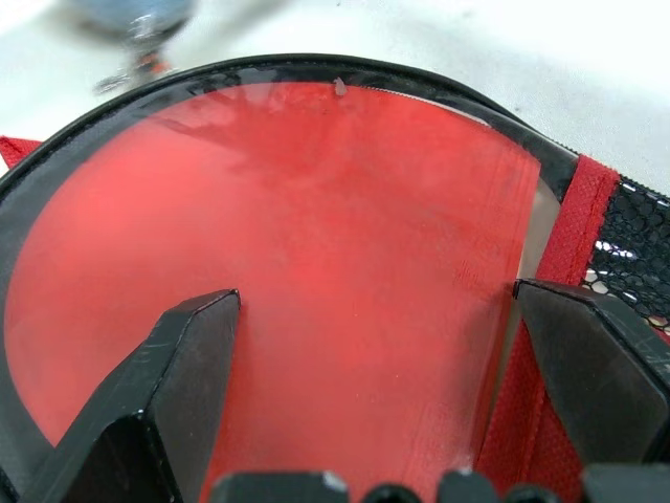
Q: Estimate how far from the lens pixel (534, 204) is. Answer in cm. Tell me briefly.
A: Seen from the camera, pixel (534, 204) lies at a depth of 11.8 cm.
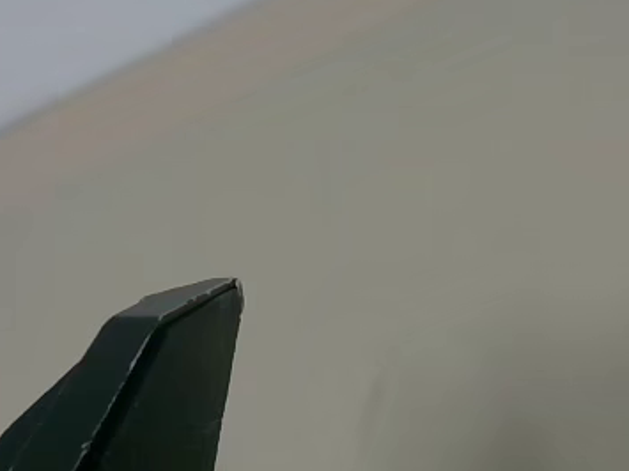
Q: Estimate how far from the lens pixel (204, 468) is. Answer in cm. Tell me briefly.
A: Seen from the camera, pixel (204, 468) lies at a depth of 8.8 cm.
